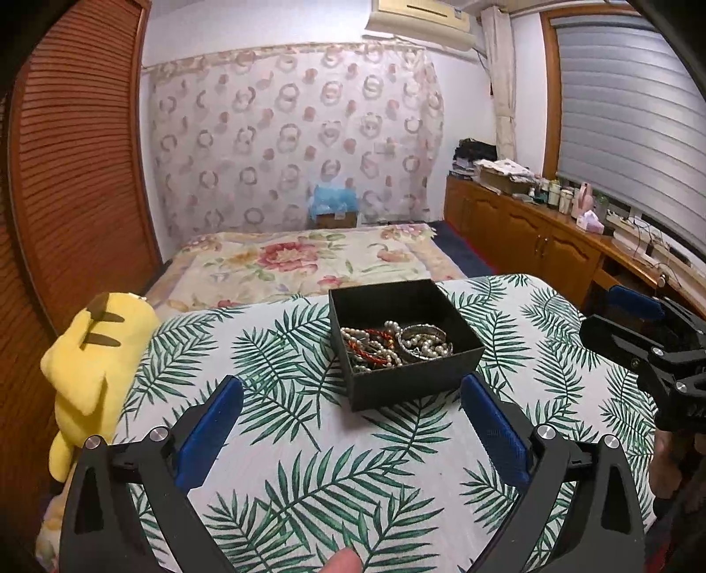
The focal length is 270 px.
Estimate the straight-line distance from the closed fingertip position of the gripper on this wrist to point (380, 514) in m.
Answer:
0.129

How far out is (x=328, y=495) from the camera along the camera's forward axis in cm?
16.9

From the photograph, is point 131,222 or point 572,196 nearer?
point 131,222

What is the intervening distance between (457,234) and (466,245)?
0.144 m

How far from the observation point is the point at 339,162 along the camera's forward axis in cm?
189.1

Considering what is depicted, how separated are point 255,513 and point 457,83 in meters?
2.627

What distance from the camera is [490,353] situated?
296 millimetres

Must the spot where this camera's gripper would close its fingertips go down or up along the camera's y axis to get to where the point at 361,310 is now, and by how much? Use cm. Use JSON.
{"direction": "up", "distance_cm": 2.3}

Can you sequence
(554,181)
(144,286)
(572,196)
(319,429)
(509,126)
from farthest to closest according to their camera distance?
1. (509,126)
2. (554,181)
3. (572,196)
4. (144,286)
5. (319,429)

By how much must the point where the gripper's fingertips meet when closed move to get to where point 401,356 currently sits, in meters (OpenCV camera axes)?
(0.050, 0.023, 0.142)

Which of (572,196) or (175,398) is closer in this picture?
(175,398)

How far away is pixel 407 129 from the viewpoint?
1.785 metres

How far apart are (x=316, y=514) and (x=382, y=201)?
2.177 meters

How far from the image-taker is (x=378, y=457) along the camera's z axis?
0.198 m

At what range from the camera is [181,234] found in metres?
1.856

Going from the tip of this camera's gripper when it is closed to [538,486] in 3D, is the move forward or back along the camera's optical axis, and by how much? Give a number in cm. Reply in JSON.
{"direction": "back", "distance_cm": 8.8}

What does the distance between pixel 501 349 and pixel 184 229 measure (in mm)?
2276

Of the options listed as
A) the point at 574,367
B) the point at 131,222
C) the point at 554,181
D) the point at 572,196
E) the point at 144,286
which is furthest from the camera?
the point at 554,181

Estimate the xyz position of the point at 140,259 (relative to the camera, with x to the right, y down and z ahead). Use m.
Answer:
(-0.913, -0.174, 0.902)

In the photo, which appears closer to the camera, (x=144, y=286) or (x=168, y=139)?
(x=144, y=286)

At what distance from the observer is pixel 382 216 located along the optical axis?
84.90 inches

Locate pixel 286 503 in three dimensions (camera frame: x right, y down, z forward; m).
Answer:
(-0.050, 0.156, 0.161)

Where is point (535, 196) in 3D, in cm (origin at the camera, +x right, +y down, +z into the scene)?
(123.6, -70.2, 143.3)

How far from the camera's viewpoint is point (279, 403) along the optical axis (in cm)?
24.1

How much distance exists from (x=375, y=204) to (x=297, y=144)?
2.590 feet

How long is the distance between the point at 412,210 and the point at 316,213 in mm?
813

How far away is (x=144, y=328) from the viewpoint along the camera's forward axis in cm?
48.8
